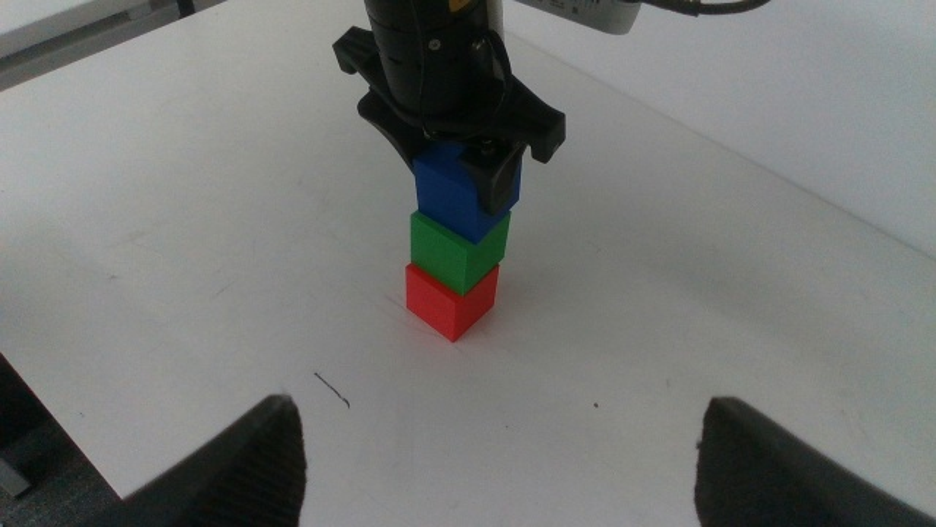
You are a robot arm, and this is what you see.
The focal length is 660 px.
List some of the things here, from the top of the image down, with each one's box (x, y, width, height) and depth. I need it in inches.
- green cube: [411, 211, 99, 85], 17.2 in
- red cube: [407, 264, 92, 77], 18.7 in

